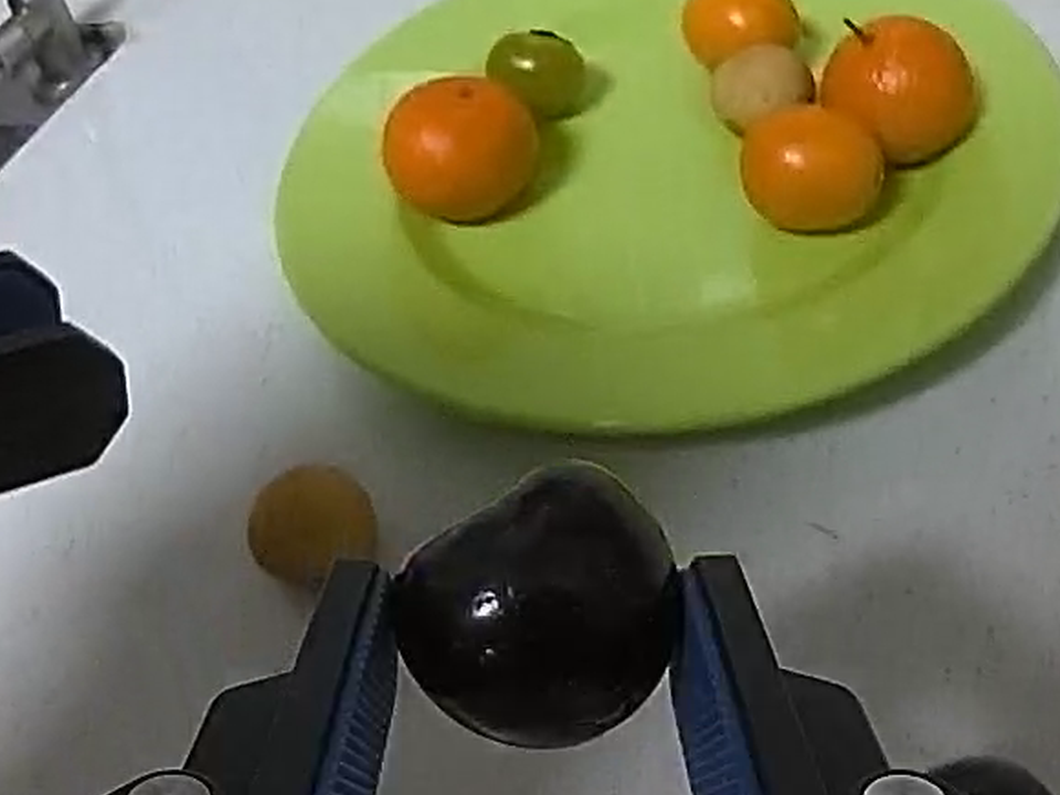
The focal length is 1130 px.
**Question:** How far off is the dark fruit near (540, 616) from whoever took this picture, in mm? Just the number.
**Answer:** 105

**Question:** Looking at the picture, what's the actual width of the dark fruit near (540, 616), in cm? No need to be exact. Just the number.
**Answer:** 3

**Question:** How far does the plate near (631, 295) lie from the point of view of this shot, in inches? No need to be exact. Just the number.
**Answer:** 11

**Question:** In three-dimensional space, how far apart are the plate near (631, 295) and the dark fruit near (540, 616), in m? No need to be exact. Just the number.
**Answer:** 0.18

